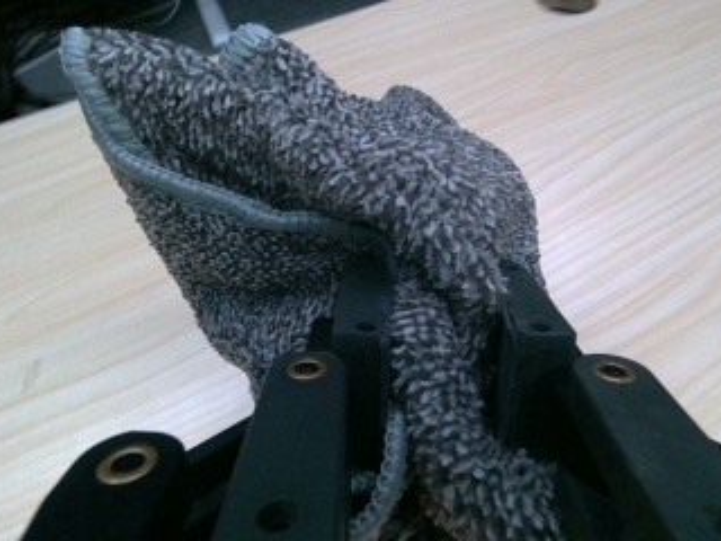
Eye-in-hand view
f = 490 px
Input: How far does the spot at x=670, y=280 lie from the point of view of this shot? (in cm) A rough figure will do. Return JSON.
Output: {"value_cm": 23}
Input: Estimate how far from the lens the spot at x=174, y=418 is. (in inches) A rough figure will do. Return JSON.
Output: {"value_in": 9}
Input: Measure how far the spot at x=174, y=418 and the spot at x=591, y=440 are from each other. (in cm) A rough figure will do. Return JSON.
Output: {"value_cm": 20}
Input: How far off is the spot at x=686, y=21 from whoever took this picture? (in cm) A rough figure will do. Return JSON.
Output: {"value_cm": 37}
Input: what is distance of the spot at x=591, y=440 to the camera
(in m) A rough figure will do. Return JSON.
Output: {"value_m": 0.06}
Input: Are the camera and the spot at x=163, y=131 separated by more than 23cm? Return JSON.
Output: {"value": false}
